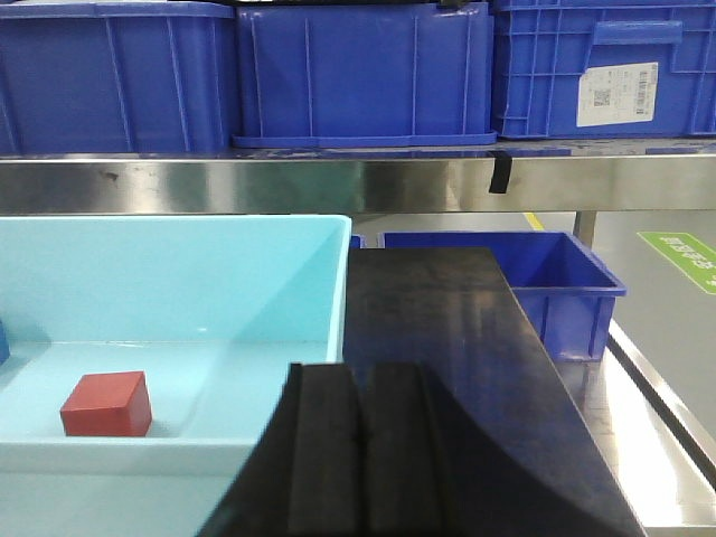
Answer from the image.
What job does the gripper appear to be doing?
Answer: It seems to be picking items from or placing them into a bin.
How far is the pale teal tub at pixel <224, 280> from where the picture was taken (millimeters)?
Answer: About 417 mm.
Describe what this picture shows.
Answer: A dark gripper reaches over a work area with a pale teal bin holding a red block, a dark panel beside it, and blue plastic crates in the background.
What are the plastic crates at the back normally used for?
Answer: Storing and carrying goods
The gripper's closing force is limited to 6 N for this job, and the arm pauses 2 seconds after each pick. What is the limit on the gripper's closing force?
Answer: The closing force is limited to 6 N.
